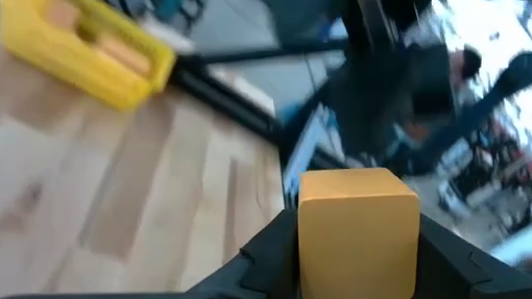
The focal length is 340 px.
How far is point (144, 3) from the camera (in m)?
0.46
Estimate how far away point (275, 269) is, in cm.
6.8
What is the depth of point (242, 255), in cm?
7.2
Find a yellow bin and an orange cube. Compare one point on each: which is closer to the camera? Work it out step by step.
Yellow bin: pixel (44, 23), depth ≈ 32.0 cm
Orange cube: pixel (358, 235), depth ≈ 8.1 cm
Comparison: 8.1 < 32.0
Closer to the camera: orange cube
